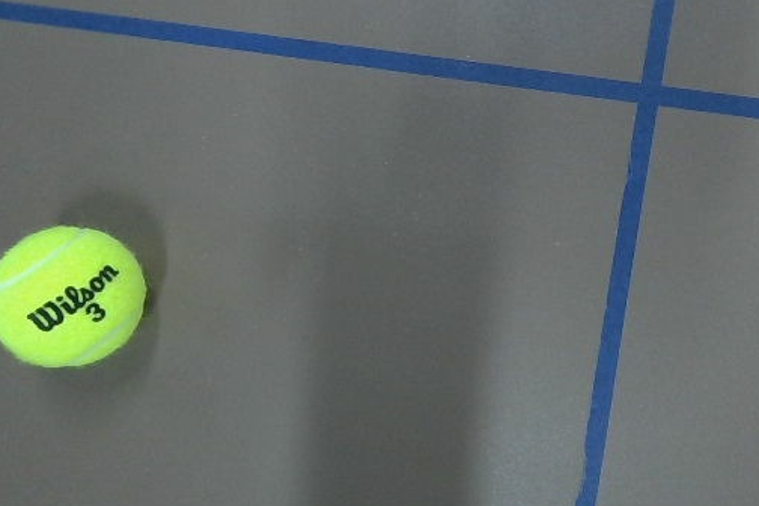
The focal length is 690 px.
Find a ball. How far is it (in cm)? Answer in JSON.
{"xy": [68, 288], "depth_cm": 31.6}
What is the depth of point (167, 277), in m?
0.374
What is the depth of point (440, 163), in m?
0.361
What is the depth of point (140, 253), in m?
0.376
